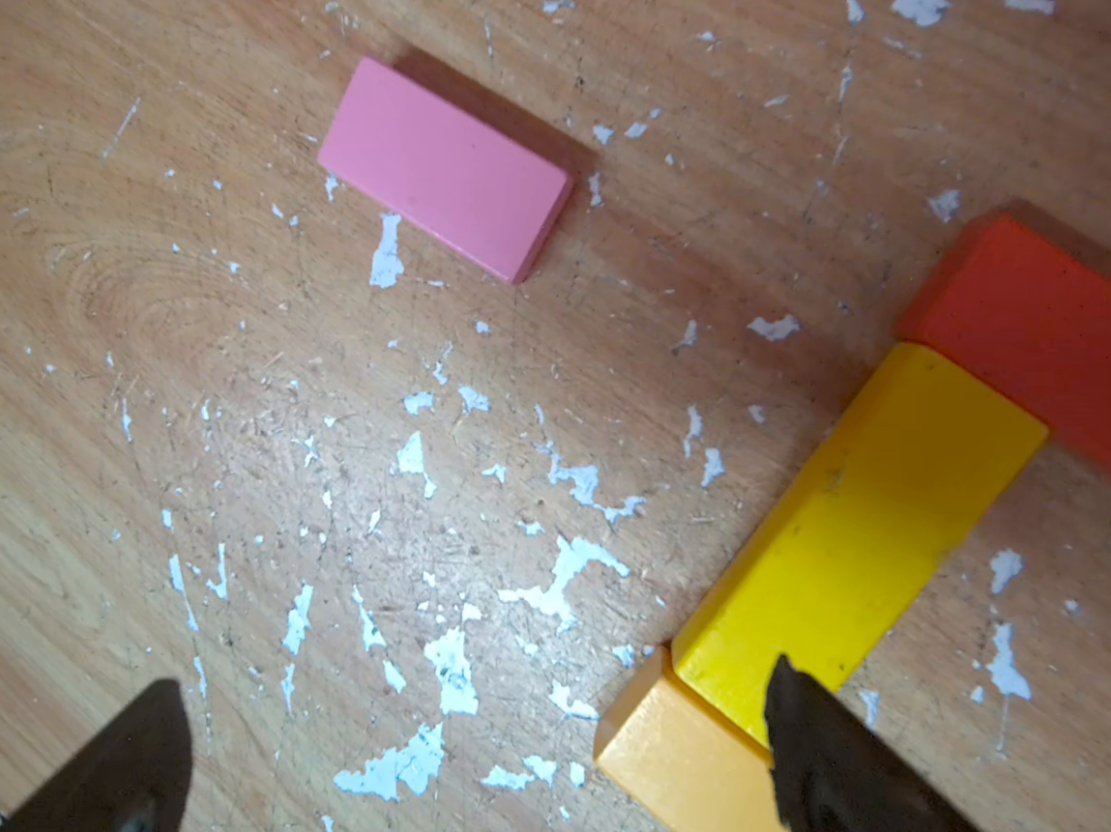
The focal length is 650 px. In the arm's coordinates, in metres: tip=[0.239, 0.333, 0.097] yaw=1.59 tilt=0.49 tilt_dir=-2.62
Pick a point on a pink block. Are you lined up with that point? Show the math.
Pink block: at (442, 166)
Where the gripper would land: (558, 532)
Offset right in the image ≈ -0.027 m
Offset up in the image ≈ 0.089 m
Image right, in the arm's axes = (cos(yaw), sin(yaw)) = (cos(1.59), sin(1.59)) = (-0.019, 1.000)
Image up, in the arm's axes = (-sin(yaw), cos(yaw)) = (-1.000, -0.019)
Move = offset right * image right + offset up * image up = -0.027 * (-0.019, 1.000) + 0.089 * (-1.000, -0.019) = (-0.088, -0.029) m
Target = tip + move = (0.239, 0.333) + (-0.088, -0.029) = (0.151, 0.304) m
Distance to move = sqrt((-0.088)^2 + (-0.029)^2) = 0.093 m
Lined up (within 0.02 m)? 0.093 >= 0.02, so no
